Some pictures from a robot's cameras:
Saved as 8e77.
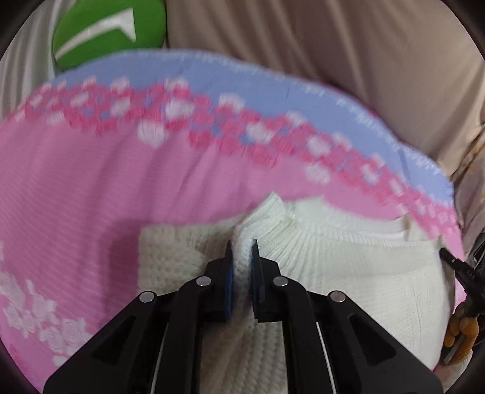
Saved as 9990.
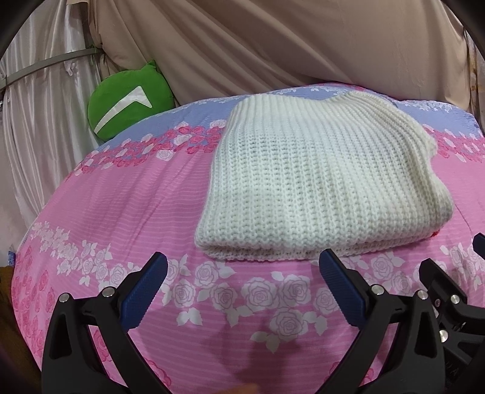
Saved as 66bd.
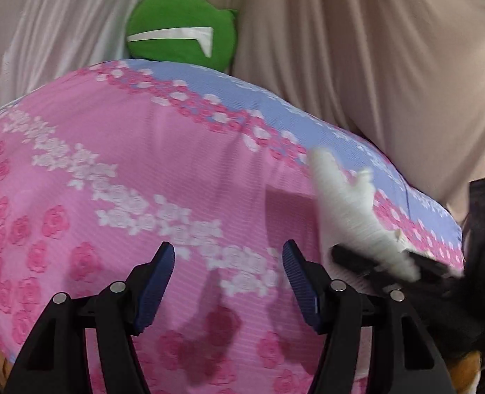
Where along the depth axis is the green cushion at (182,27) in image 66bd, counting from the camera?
~460 millimeters.
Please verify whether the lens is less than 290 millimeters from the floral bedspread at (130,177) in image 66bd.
Yes.
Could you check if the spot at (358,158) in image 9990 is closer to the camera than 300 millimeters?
Yes.
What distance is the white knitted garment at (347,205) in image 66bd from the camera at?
~174 millimeters.
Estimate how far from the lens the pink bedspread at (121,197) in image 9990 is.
~237 millimeters.
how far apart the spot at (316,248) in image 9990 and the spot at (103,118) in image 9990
~745 millimeters.
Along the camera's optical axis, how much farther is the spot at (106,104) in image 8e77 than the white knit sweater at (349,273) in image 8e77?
~48 millimeters.
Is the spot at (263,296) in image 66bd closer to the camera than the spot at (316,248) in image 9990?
No.
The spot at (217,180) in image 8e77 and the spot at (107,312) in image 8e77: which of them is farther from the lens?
The spot at (217,180) in image 8e77.
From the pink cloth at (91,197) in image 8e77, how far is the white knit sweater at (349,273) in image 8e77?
~229 millimeters.
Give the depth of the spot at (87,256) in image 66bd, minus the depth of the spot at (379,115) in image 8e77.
-264 millimeters.
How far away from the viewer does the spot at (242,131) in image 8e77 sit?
~212 millimeters.
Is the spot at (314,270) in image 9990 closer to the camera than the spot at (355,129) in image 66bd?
Yes.
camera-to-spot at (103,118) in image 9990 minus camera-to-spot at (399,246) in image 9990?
~382 millimeters.
